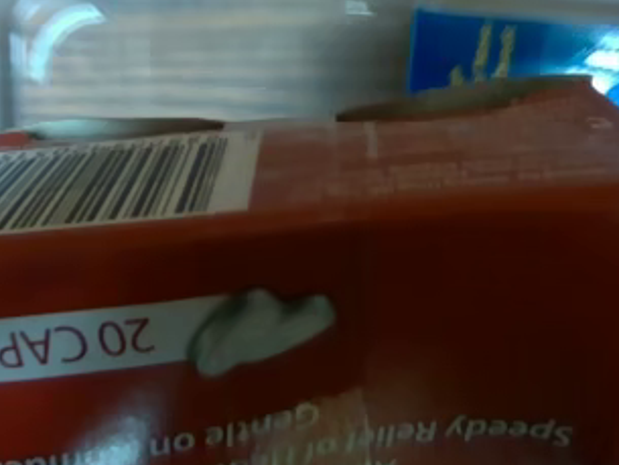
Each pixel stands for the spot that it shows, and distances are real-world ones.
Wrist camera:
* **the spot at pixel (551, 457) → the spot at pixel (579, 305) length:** 17 mm
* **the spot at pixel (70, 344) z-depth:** 54 mm
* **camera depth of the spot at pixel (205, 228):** 51 mm
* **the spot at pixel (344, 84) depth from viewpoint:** 185 mm
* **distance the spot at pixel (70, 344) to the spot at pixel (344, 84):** 143 mm
